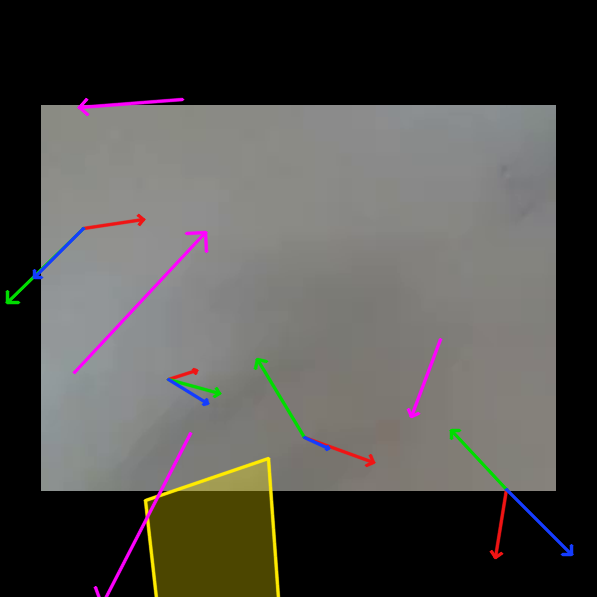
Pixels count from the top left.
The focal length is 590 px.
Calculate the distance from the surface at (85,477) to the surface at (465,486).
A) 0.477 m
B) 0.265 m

B

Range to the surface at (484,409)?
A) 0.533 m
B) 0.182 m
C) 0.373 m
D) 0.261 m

C

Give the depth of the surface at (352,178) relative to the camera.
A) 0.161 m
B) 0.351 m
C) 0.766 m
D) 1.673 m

B

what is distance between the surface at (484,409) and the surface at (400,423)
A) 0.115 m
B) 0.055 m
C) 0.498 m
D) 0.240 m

B

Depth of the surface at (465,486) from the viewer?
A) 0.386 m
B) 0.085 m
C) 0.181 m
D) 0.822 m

A

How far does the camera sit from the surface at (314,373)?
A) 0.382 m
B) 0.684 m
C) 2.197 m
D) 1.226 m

A

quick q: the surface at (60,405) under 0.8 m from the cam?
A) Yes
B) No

A

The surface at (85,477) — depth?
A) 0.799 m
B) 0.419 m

B

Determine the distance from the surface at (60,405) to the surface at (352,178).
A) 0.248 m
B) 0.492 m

A

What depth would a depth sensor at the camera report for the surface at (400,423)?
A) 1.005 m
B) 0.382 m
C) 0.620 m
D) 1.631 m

B

